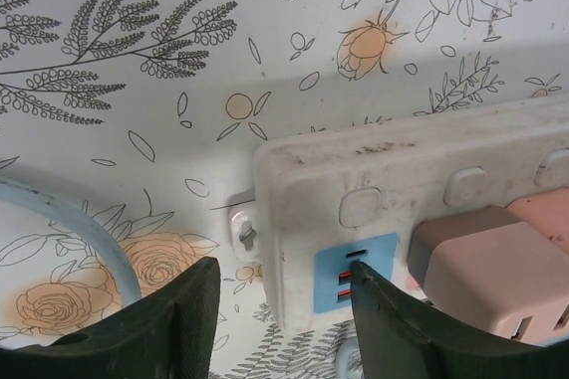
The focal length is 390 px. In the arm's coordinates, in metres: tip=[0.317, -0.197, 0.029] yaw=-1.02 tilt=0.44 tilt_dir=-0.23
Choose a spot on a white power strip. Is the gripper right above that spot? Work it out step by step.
White power strip: at (443, 177)
Going straight down, the gripper lands at: (283, 266)
Offset right in the image ≈ 0.057 m
Offset up in the image ≈ 0.033 m
Image right, in the arm's axes = (cos(yaw), sin(yaw)) = (cos(-1.02), sin(-1.02)) = (0.523, -0.852)
Image up, in the arm's axes = (-sin(yaw), cos(yaw)) = (0.852, 0.523)
Move = offset right · image right + offset up · image up = 0.057 · (0.523, -0.852) + 0.033 · (0.852, 0.523) = (0.058, -0.031) m
New position = tip + move = (0.317, -0.197) + (0.058, -0.031) = (0.375, -0.228) m
Distance to move = √(0.058² + (-0.031)²) = 0.066 m
Lined up (within 0.02 m)? 0.066 ≥ 0.02, so no
